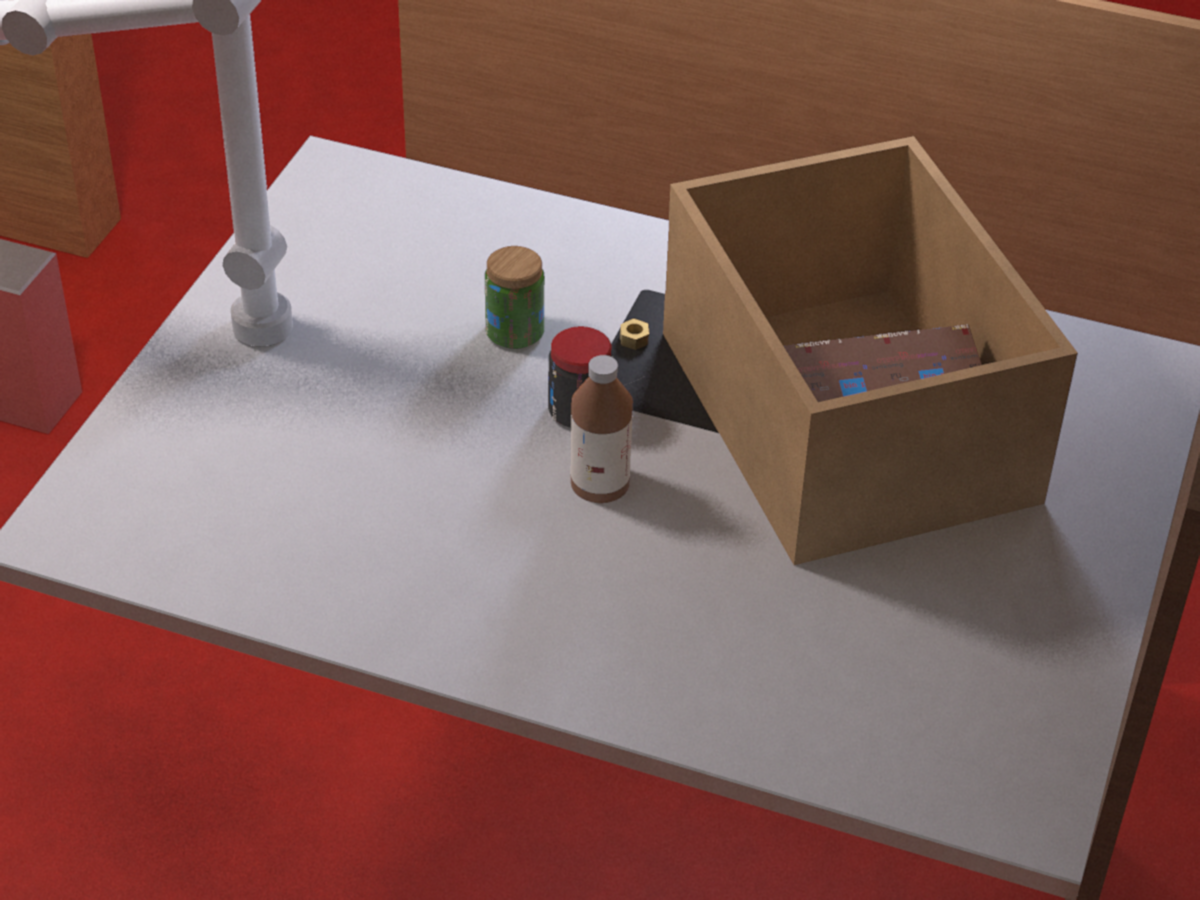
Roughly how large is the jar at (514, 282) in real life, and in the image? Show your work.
Physical size ≈ 12.0 cm
Opposite edges: (514, 246), (514, 348)
Size in pixels = 348 - 246 = 102 px
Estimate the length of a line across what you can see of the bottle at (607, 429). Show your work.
Physical size ≈ 6.5 cm
Opposite edges: (571, 428), (631, 430)
Size in pixels = √((631 - 571)² + (430 - 428)²) = 60 px
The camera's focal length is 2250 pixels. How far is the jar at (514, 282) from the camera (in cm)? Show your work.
Depth = focal length × physical size / size in pixels = 2250 × 12.0 / 102 = 264.7 cm
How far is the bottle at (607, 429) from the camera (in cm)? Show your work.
Depth = focal length × physical size / size in pixels = 2250 × 6.5 / 60 = 243.8 cm
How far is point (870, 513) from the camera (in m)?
2.386
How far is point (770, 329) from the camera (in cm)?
234.2
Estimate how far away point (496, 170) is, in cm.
329.6
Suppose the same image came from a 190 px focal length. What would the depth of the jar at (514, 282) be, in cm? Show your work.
Depth = focal length × physical size / size in pixels = 190 × 12.0 / 102 = 22.4 cm
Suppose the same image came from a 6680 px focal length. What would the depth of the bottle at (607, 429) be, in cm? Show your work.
Depth = focal length × physical size / size in pixels = 6680 × 6.5 / 60 = 723.7 cm
